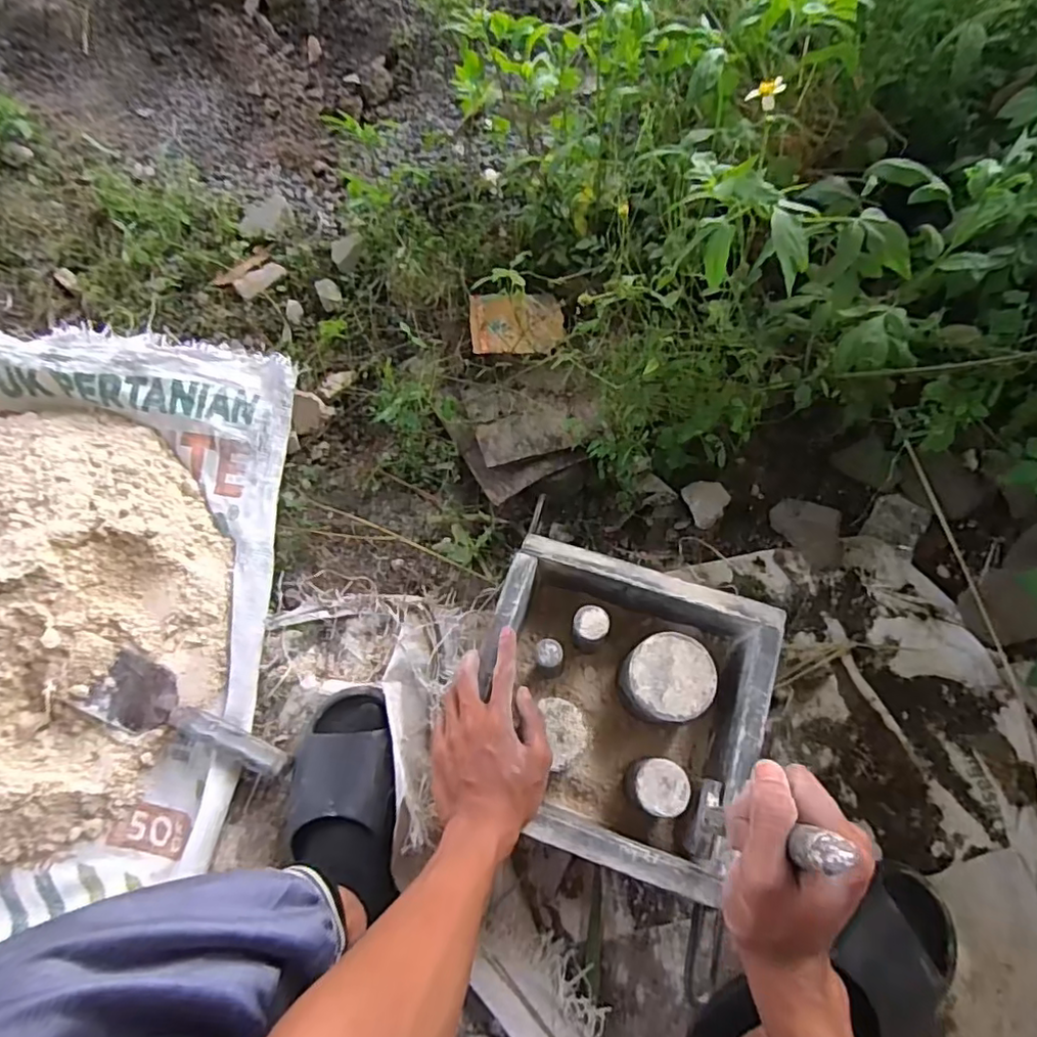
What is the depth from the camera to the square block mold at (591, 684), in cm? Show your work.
Edge pixels: (660, 573), (576, 857)
Real size across the line of sight ≈ 27.0 cm
Apparent size = √((660 − 576)² + (857 − 573)²) = 296 px
Focal length ≈ 610 px
Distance from the camera = focal length × real size ÷ apparent size = 610 × 27.0 ÷ 296 = 55.6 cm
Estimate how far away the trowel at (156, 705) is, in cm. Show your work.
Edge pixels: (103, 677), (281, 775)
Real size across the line of sight ≈ 21.1 cm
Apparent size = √((281 − 103)² + (775 − 677)²) = 203 px
Distance from the camera = focal length × real size ÷ apparent size = 610 × 21.1 ÷ 203 = 63.4 cm
